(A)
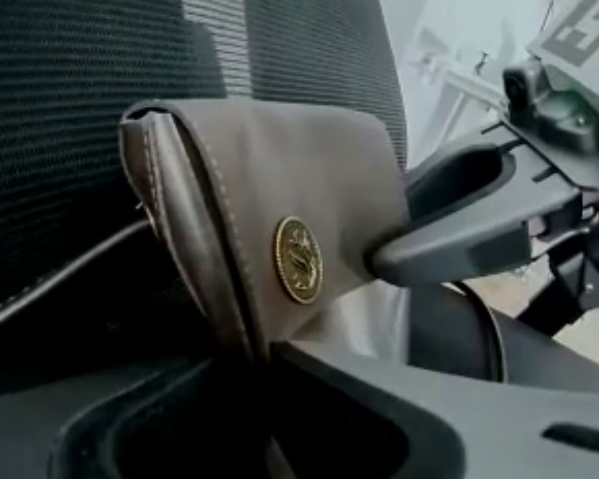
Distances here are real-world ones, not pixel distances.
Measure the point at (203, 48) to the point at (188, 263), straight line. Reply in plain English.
The distance from the point at (203, 48) to the point at (188, 263) is 11 centimeters.
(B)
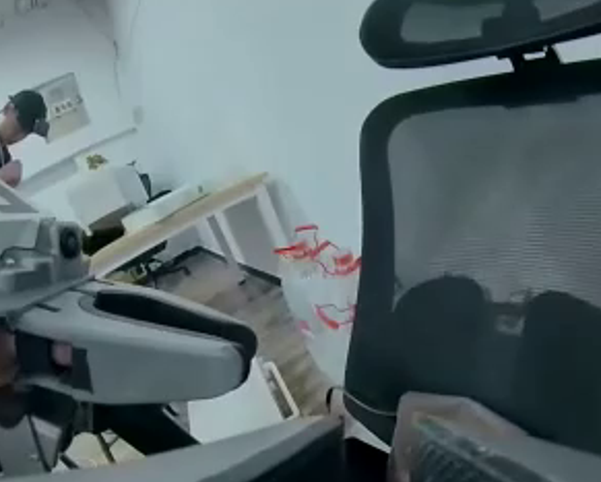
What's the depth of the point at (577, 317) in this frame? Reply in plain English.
The point at (577, 317) appears at a camera distance of 22 centimeters.
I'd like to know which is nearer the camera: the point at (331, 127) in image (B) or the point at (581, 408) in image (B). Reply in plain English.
Of the two, the point at (331, 127) in image (B) and the point at (581, 408) in image (B), the one nearest the camera is the point at (581, 408) in image (B).
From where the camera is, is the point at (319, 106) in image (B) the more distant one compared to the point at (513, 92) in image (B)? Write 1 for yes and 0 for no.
1
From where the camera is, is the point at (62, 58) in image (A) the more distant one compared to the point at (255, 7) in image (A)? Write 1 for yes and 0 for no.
0
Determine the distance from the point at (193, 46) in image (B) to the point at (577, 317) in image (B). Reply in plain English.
The point at (193, 46) in image (B) and the point at (577, 317) in image (B) are 179 centimeters apart.
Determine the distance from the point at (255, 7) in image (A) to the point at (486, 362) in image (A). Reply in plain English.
From the point at (255, 7) in image (A) to the point at (486, 362) in image (A) it is 33 centimeters.
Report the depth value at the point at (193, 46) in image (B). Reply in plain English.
Looking through the camera, the point at (193, 46) in image (B) is about 144 centimeters away.
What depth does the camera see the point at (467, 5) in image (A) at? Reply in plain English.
The z-distance from the camera to the point at (467, 5) in image (A) is 129 centimeters.
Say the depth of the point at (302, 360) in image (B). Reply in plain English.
The range from the camera to the point at (302, 360) in image (B) is 142 centimeters.
